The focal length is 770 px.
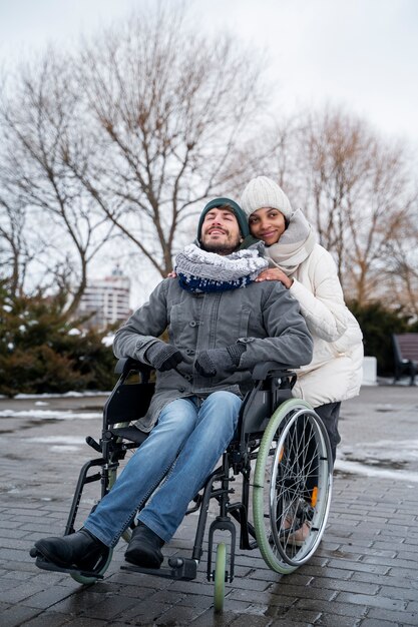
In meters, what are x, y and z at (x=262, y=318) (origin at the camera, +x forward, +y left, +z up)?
(3.43, -0.24, -0.02)

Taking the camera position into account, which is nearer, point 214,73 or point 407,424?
point 407,424

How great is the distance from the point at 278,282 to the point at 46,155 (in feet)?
60.8

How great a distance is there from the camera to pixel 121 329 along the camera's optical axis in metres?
3.47

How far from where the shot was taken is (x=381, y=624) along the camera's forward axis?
2.59 m

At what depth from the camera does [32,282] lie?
2567 centimetres

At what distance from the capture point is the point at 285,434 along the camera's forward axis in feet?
9.82

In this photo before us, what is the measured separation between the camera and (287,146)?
26.4 meters

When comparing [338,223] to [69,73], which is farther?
[338,223]

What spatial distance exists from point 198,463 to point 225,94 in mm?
19009

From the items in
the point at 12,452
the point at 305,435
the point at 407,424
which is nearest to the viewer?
the point at 305,435

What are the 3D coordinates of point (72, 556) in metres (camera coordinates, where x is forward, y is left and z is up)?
(2.65, 0.47, -0.84)

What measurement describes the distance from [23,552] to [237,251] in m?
1.66

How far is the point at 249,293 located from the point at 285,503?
921 mm

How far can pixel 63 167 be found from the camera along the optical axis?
2095 cm

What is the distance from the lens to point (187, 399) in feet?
10.6

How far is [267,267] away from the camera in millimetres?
3527

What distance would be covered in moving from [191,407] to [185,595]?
725 mm

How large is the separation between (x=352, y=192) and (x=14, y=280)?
46.6 feet

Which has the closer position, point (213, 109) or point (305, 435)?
point (305, 435)

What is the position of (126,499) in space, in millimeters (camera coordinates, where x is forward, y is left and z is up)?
(2748, 294, -666)

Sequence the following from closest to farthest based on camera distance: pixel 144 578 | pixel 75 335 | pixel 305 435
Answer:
1. pixel 144 578
2. pixel 305 435
3. pixel 75 335

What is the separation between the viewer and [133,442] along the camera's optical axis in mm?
3072
